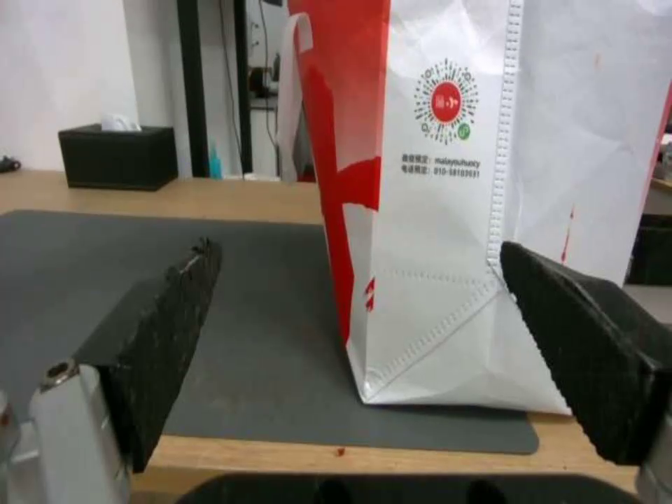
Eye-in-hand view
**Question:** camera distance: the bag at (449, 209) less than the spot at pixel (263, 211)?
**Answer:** Yes.

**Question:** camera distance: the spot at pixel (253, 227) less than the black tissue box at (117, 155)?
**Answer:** Yes.

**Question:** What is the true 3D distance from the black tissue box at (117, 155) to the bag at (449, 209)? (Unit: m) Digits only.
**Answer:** 0.755

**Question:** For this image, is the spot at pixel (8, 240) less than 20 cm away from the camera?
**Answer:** No.

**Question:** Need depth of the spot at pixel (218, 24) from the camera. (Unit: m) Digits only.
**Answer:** 1.169

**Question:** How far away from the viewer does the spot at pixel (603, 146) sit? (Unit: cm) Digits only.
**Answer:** 23.3

